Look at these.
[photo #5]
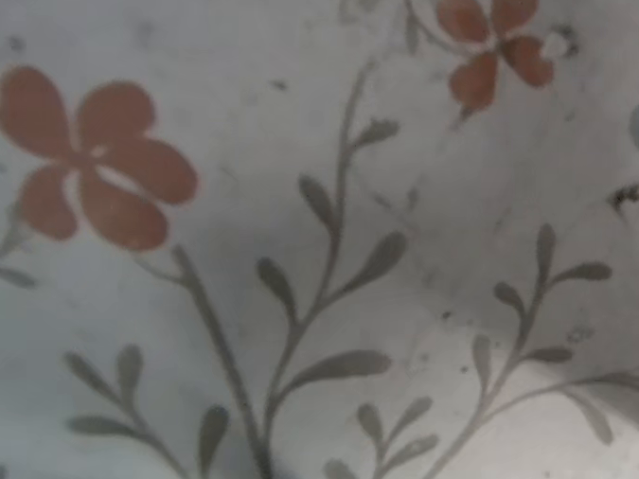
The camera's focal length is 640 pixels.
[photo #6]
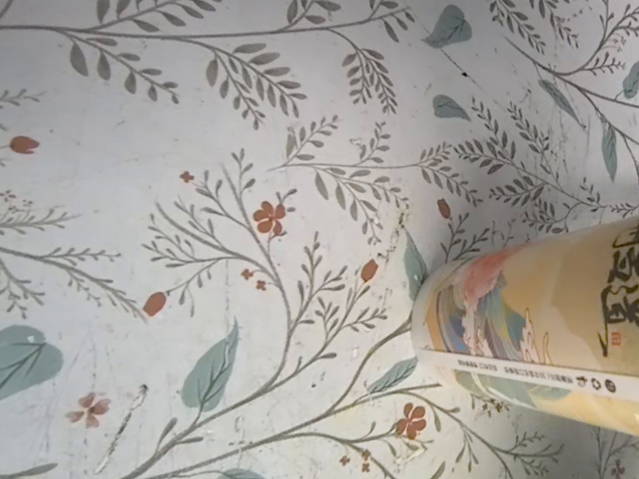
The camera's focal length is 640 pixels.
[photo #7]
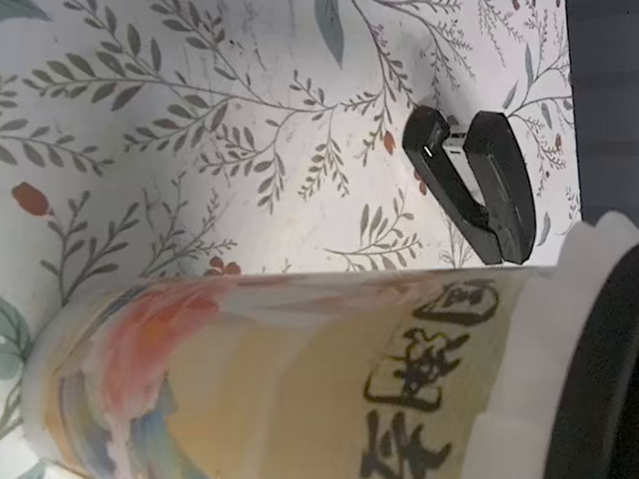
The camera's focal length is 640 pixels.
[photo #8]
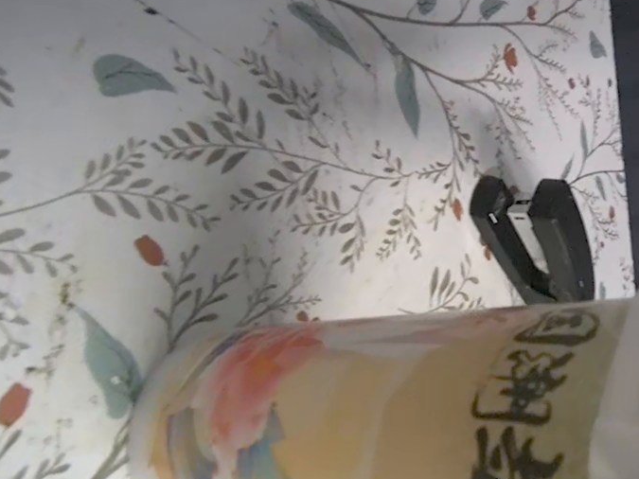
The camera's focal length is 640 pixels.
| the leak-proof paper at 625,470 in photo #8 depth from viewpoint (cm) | 8.6 |
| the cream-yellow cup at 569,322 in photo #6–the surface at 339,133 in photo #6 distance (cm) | 13.7 |
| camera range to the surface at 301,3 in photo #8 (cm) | 25.9 |
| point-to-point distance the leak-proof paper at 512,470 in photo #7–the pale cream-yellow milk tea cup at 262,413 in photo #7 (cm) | 5.7 |
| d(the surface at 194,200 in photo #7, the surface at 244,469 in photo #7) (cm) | 12.6 |
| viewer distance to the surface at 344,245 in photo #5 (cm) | 8.4 |
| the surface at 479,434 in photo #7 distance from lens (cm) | 9.3 |
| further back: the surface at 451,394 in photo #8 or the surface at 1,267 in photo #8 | surface at 1,267 in photo #8 |
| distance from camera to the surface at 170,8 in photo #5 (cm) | 7.5 |
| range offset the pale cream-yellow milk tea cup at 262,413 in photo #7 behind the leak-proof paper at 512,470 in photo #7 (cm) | 4.4 |
